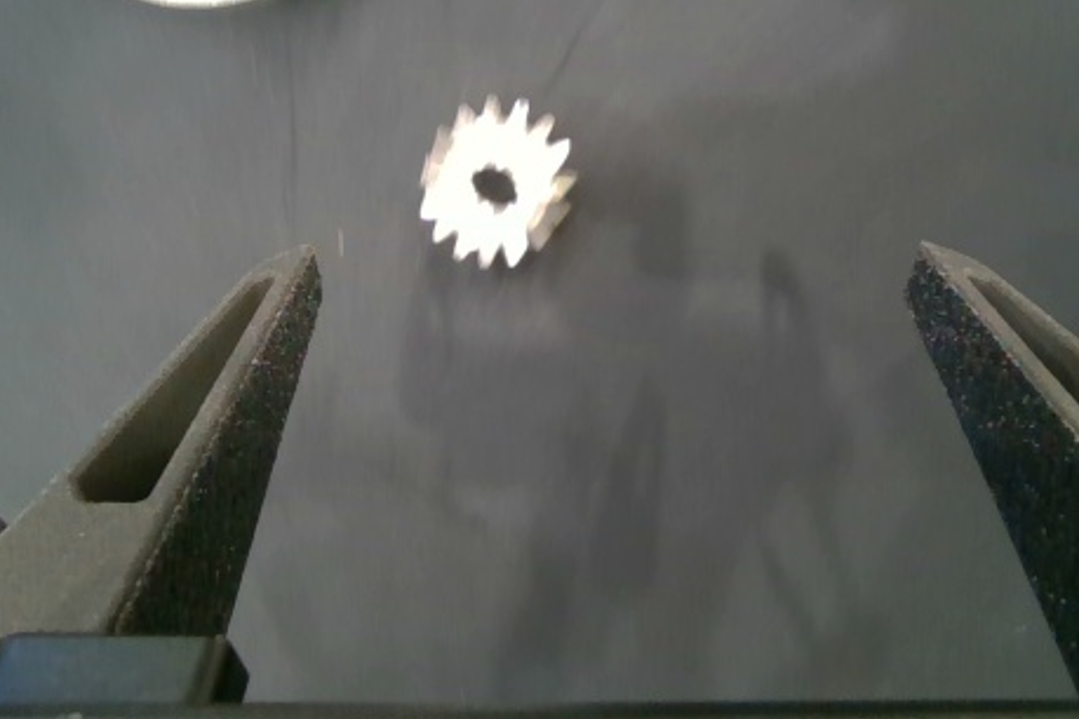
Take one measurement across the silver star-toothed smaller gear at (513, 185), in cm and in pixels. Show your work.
True size ≈ 4.0 cm
Endpoints: (427, 164), (562, 198)
Apparent size = √((562 − 427)² + (198 − 164)²) = 139 px
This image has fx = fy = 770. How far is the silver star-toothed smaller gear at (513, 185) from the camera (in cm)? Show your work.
Depth = focal length × true size / apparent size = 770 × 4.0 / 139 = 22.2 cm
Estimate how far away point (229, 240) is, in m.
0.247
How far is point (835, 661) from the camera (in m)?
0.248
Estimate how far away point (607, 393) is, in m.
0.243
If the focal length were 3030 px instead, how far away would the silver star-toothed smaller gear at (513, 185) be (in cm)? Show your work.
Depth = focal length × true size / apparent size = 3030 × 4.0 / 139 = 87.2 cm
